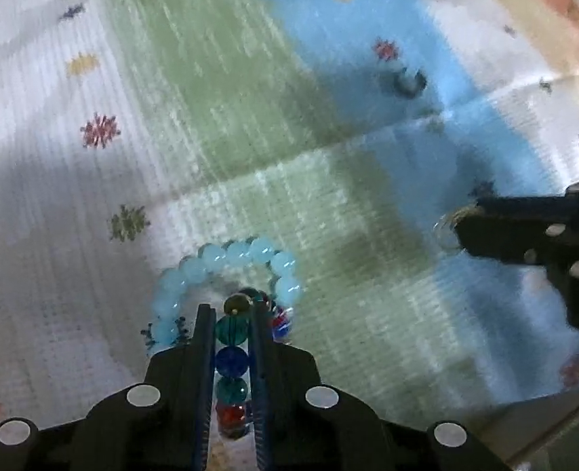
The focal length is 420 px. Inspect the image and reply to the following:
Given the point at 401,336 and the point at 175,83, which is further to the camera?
the point at 175,83

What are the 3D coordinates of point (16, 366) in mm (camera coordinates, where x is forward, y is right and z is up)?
(154, -122, -62)

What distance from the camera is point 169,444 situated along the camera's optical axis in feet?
0.220

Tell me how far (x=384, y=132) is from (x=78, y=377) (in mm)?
207

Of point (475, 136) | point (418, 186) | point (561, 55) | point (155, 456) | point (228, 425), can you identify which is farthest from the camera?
point (561, 55)

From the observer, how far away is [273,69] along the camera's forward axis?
0.793 feet

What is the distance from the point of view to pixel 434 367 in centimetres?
19.0

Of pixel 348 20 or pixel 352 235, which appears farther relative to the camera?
pixel 348 20

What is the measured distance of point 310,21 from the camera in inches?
10.36

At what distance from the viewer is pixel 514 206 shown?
0.497ft

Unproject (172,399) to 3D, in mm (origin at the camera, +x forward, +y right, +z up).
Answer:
(78, -23, -34)

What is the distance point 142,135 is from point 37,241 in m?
0.080

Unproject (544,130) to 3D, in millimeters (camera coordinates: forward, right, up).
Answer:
(263, 193, 74)

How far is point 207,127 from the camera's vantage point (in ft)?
0.719

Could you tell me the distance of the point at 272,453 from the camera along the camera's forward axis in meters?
0.068

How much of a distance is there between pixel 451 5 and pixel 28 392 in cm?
39.9

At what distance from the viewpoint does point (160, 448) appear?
0.066 metres

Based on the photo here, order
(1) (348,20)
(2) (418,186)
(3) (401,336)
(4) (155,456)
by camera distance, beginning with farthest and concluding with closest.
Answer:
(1) (348,20)
(2) (418,186)
(3) (401,336)
(4) (155,456)

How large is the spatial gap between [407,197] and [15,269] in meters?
0.207

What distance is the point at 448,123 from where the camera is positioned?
24.7 cm

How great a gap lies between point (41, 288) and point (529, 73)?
0.373 meters

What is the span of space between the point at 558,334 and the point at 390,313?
11.1cm

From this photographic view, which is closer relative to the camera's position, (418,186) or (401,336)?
(401,336)
